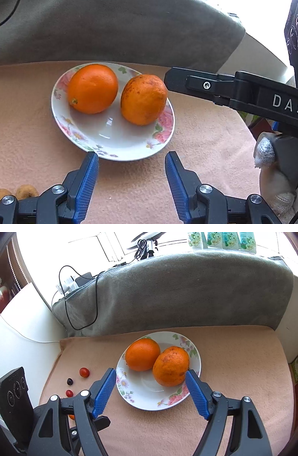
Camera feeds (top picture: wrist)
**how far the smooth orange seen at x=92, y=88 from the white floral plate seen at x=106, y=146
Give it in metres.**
0.07 m

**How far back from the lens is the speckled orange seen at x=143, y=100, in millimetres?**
219 mm

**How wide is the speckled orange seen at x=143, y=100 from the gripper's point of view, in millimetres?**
60 mm

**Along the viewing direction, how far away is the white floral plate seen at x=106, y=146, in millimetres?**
206 mm

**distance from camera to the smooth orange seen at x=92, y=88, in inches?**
8 in

